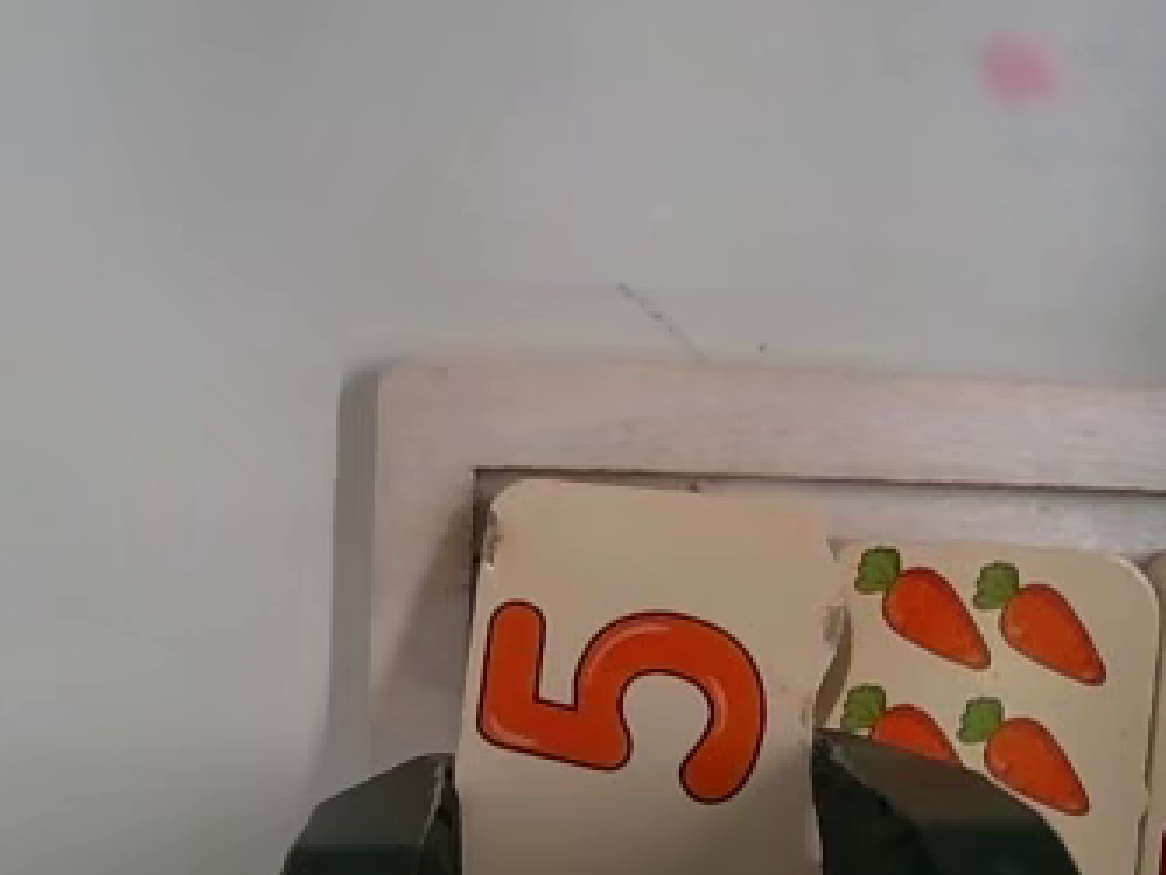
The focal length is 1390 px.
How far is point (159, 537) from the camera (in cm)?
11.3
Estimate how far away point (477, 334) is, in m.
0.11
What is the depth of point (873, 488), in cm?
11.5
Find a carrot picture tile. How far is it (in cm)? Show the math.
Location: (968, 680)
Opposite edges: (834, 718), (1145, 738)
Apparent span = sqrt((1145 - 834)**2 + (738 - 718)**2) = 312 px
True span ~ 2.6 cm
Depth = focal length * true span / apparent span = 1390 * 2.6 / 312 = 11.6 cm
